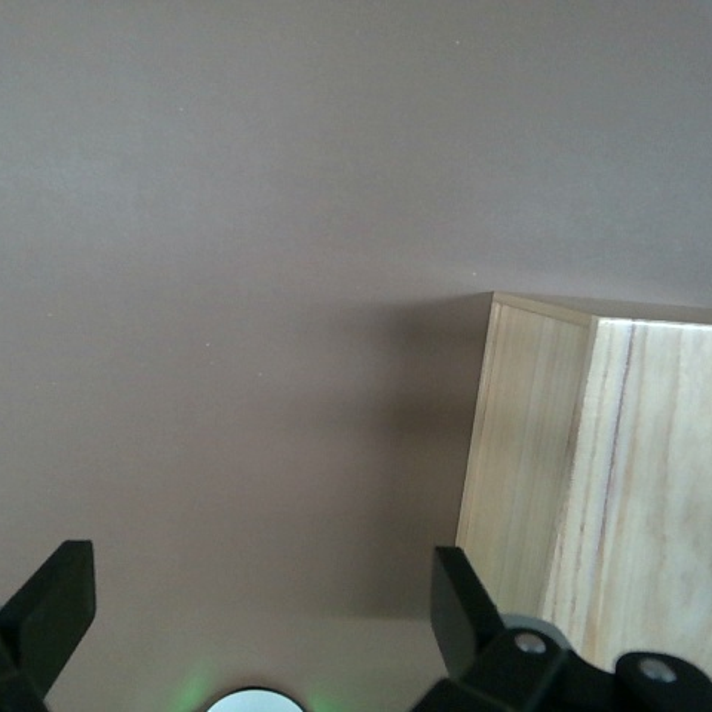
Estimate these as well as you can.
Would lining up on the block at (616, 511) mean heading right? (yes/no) Yes.
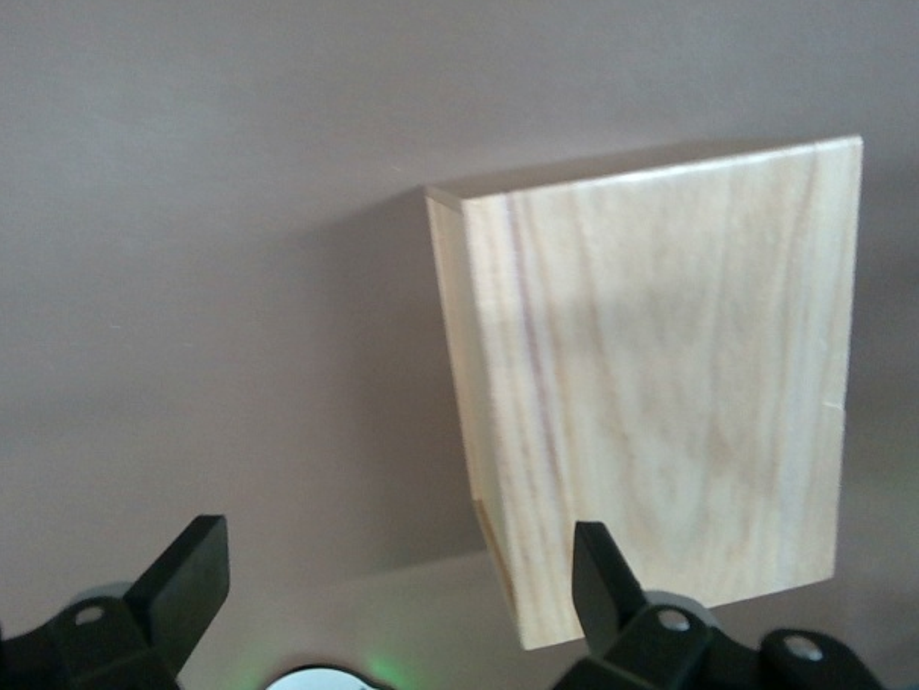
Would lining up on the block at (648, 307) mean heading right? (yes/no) Yes.
